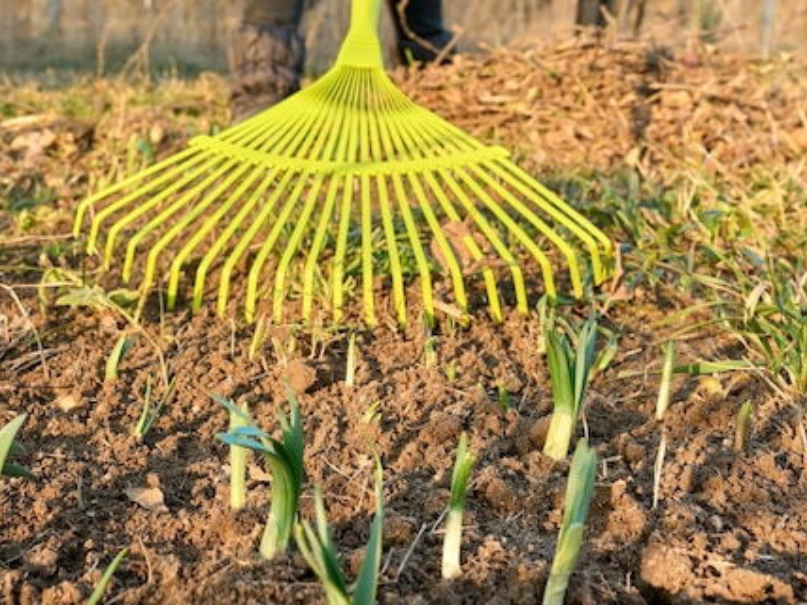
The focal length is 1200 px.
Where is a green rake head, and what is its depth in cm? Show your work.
Location: (342, 204)
Endpoints: (85, 200), (609, 242)
Size in pixels = sqrt((609 - 85)^2 + (242 - 200)^2) = 526 px
Real size: about 45.1 cm
Depth = focal length * real size / size in pixels = 1200 * 45.1 / 526 = 102.9 cm
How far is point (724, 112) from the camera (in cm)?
146.6
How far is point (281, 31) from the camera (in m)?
1.40
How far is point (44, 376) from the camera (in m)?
0.87
